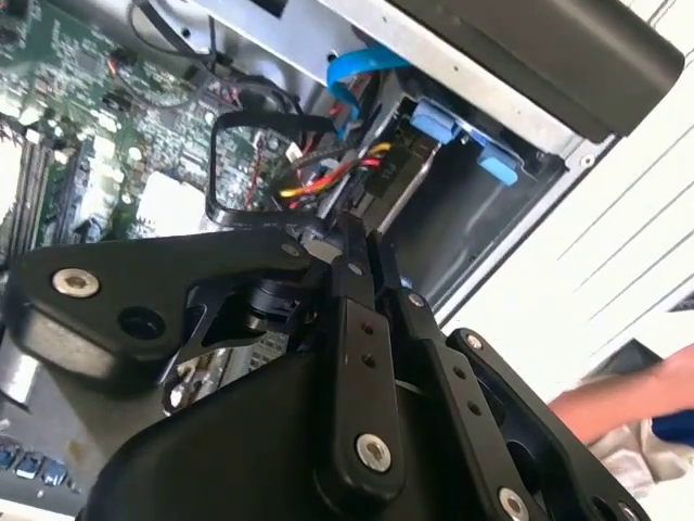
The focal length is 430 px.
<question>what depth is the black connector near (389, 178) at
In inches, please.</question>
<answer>~7.1in</answer>
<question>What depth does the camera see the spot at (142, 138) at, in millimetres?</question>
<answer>~312mm</answer>
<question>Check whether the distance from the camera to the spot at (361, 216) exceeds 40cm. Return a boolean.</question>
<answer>false</answer>
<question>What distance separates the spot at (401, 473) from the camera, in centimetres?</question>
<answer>~6.5cm</answer>
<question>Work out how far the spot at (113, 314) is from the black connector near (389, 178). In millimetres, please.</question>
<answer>~133mm</answer>
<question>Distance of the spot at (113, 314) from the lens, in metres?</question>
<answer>~0.068m</answer>
